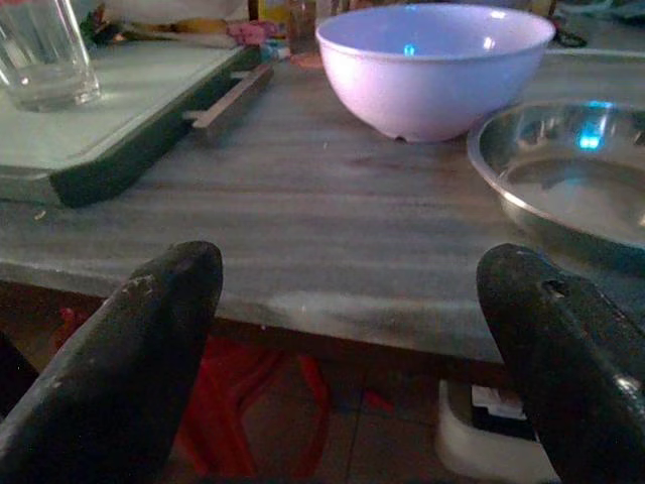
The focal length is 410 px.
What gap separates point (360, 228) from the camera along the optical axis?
0.200 m

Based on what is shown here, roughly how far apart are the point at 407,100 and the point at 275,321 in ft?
0.472

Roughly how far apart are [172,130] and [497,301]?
0.261 metres

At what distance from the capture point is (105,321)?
6.4 centimetres

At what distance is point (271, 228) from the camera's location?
203 mm

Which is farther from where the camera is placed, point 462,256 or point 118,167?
point 118,167

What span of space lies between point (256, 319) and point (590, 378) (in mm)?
130

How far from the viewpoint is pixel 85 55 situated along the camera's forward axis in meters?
0.294

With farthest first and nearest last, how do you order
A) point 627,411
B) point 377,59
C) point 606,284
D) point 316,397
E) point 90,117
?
point 316,397
point 90,117
point 377,59
point 606,284
point 627,411

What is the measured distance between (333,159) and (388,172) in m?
0.037

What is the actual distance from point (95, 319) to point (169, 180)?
0.191m

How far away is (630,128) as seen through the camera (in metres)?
0.223

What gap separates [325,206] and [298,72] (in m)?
0.233

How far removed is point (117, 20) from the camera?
468 mm

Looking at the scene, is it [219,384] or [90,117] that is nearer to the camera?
[90,117]

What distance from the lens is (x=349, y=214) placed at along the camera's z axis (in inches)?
8.24

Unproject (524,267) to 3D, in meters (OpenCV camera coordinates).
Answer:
(0.040, 0.005, 0.083)

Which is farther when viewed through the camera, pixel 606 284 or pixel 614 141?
pixel 614 141

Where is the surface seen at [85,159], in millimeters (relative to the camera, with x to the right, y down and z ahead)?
(-132, -44, 222)

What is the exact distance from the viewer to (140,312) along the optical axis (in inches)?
2.61

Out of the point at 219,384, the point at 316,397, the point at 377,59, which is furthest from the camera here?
the point at 316,397

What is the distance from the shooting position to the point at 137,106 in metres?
0.288

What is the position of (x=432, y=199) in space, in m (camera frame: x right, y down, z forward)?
(0.056, -0.022, 0.215)
